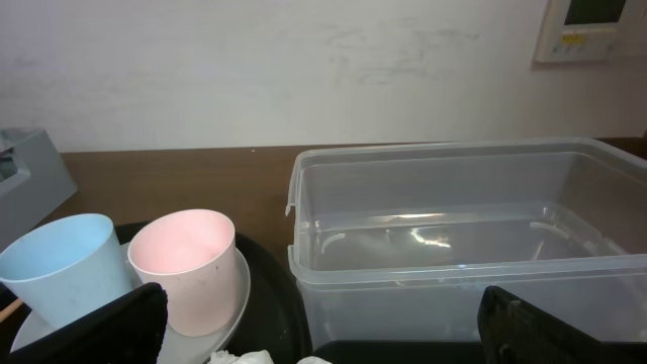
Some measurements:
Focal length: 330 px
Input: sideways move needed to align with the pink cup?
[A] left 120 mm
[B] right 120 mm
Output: A
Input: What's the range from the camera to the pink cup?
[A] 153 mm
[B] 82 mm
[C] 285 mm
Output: C
